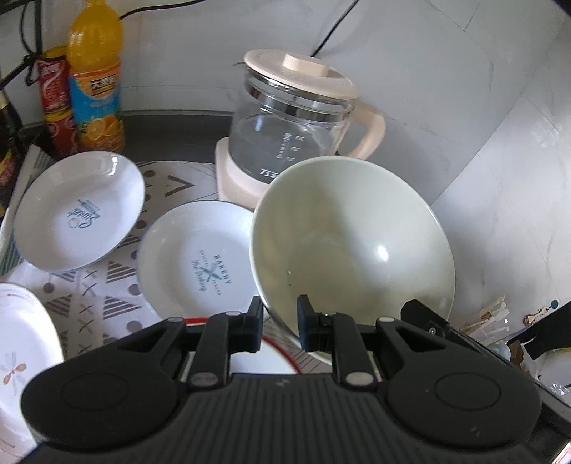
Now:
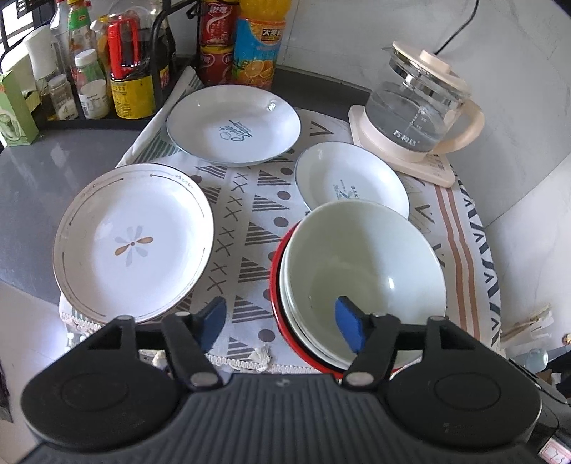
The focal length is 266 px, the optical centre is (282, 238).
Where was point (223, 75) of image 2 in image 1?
[73, 141]
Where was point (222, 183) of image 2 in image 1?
[73, 288]
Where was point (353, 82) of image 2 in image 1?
[221, 110]
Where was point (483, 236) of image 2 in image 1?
hidden
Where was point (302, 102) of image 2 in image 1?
[159, 151]
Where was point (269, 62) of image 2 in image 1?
[111, 116]
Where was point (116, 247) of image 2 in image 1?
[3, 375]
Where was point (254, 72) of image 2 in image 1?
[97, 133]
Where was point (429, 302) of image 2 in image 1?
hidden
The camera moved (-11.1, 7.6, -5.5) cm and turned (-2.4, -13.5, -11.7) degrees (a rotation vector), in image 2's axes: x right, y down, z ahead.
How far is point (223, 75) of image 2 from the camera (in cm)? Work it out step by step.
Match in image 1: (73, 141)
Lens distortion: too large to triangulate
Depth by eye ≈ 42.5 cm
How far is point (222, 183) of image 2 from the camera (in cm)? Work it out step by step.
Match in image 1: (73, 288)
Lens distortion: too large to triangulate
Depth by eye ≈ 34.4 cm
